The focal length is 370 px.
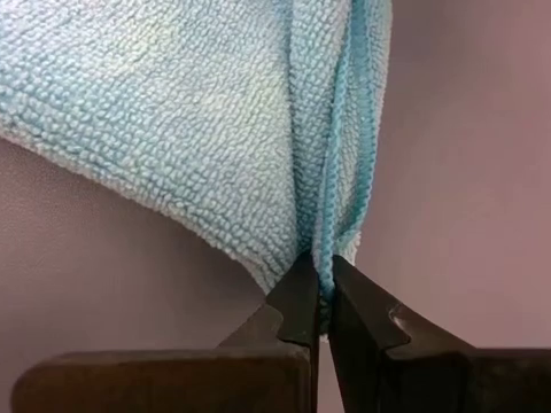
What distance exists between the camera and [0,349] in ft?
0.30

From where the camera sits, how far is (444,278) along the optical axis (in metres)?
0.13

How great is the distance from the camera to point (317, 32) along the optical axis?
4.10 inches

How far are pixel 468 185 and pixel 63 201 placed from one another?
128mm

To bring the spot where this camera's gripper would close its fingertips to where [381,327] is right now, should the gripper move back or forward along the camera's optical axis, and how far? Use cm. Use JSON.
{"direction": "back", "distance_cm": 4.5}

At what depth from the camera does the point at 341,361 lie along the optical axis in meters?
0.08

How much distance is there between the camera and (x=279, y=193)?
0.347 ft

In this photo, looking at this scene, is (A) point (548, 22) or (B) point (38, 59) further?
(A) point (548, 22)

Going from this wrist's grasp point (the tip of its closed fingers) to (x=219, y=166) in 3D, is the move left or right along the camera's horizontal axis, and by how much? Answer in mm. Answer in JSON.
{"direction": "left", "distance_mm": 28}

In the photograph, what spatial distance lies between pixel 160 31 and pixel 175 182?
0.130 ft

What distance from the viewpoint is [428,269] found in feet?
0.42

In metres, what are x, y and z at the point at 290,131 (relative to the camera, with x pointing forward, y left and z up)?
(0.109, -0.005, 0.022)

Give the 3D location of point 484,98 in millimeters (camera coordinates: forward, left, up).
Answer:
(132, -76, 39)

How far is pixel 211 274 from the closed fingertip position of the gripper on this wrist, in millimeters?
32

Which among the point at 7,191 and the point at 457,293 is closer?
the point at 7,191

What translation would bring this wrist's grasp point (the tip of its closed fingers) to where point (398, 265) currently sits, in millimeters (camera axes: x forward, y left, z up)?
(15, -28, 0)

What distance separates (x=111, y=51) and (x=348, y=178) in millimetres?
72

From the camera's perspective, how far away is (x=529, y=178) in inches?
5.49

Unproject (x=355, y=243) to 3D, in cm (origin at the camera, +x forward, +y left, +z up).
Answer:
(11.0, -2.4, -1.1)

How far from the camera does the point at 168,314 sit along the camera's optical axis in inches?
4.04

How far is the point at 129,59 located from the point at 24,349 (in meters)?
0.08

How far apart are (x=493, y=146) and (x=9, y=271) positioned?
156 millimetres

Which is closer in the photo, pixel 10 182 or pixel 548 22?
pixel 10 182

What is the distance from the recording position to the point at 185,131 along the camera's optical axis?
0.320 ft

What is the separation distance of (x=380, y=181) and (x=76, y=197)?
0.09 m
